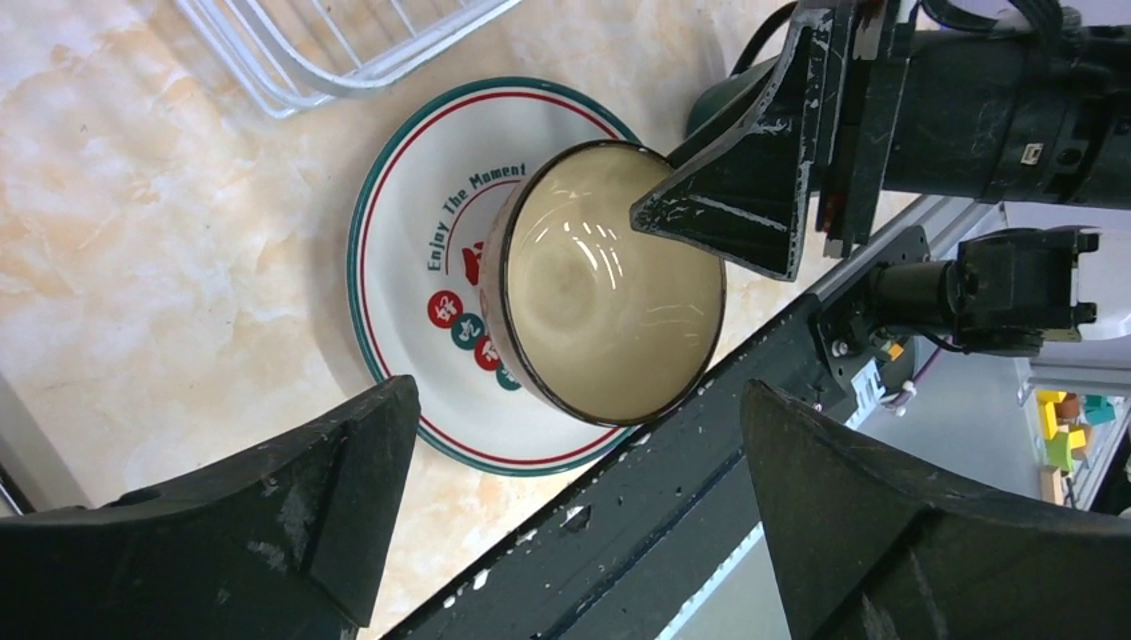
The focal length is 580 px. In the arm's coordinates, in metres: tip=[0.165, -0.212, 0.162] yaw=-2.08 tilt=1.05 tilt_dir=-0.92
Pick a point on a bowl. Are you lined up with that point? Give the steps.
Bowl: pixel (602, 296)
Going straight down, the gripper lands at: (395, 373)
Offset right in the picture ≈ 0.107 m
Offset up in the picture ≈ 0.040 m
Picture right, in the arm's axes = (cos(yaw), sin(yaw)) = (cos(-2.08), sin(-2.08)) = (-0.487, -0.873)
Picture up, in the arm's axes = (-sin(yaw), cos(yaw)) = (0.873, -0.487)
Move = offset right × picture right + offset up × picture up = 0.107 × (-0.487, -0.873) + 0.040 × (0.873, -0.487) = (-0.017, -0.113) m
Target = tip + move = (0.165, -0.212) + (-0.017, -0.113) = (0.148, -0.325) m
Distance to move = √((-0.017)² + (-0.113)²) = 0.114 m
Lined up (within 0.02 m)? 0.114 ≥ 0.02, so no
